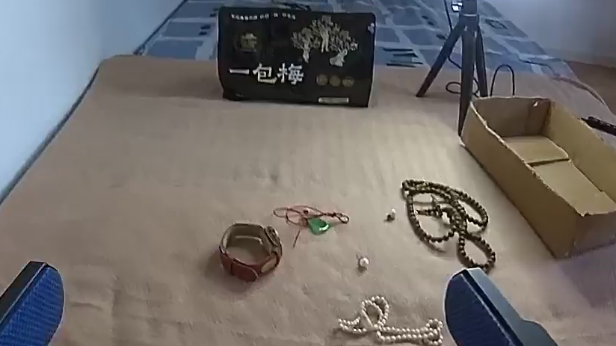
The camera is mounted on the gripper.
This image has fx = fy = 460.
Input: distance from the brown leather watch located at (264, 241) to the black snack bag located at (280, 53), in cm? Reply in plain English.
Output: roughly 33.3 cm
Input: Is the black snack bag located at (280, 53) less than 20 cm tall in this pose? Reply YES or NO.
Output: YES
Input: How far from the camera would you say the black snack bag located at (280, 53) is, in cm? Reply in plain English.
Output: 67.4 cm or so.
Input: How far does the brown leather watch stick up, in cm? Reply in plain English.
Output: Its top is 1.8 cm up.
